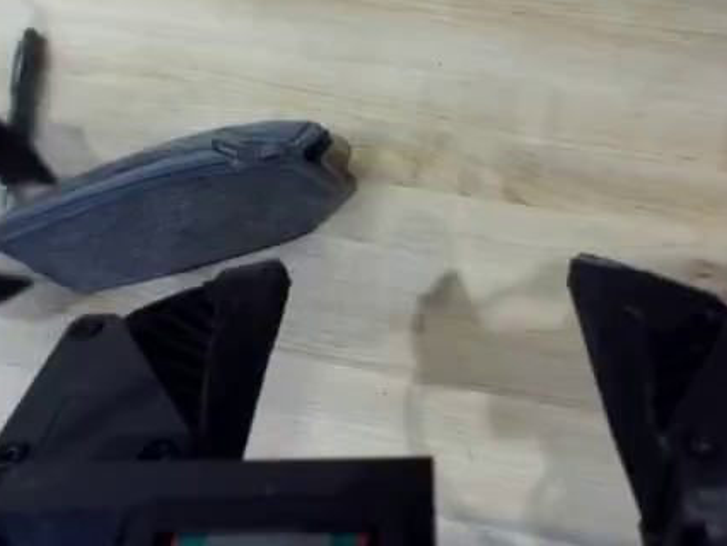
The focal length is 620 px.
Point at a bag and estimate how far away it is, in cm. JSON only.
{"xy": [178, 203], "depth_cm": 40.6}
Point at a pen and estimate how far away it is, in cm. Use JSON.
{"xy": [28, 72], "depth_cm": 50.0}
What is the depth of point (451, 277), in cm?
45.3
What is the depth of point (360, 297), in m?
0.458
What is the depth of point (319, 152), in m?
0.425
